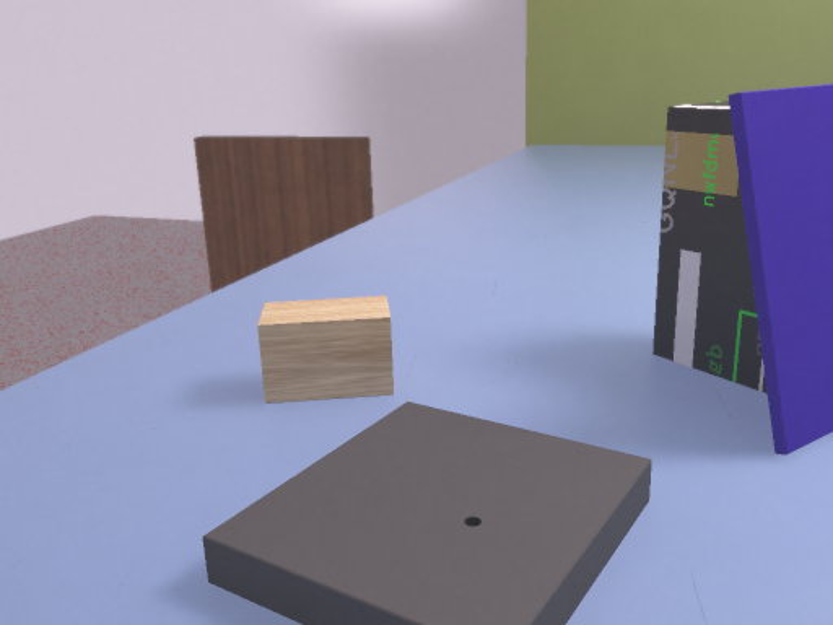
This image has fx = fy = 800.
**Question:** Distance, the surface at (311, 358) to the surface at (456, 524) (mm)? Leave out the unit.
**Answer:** 149

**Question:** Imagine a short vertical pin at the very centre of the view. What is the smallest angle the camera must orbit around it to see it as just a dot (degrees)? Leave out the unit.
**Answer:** 72

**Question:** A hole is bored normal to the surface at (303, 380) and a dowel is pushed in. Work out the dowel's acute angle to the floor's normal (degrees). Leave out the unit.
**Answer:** 90

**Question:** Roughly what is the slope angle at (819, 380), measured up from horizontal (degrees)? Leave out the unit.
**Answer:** 76

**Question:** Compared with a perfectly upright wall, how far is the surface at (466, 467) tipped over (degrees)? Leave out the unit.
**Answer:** 90

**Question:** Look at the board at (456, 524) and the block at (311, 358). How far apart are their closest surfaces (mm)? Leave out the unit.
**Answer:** 45

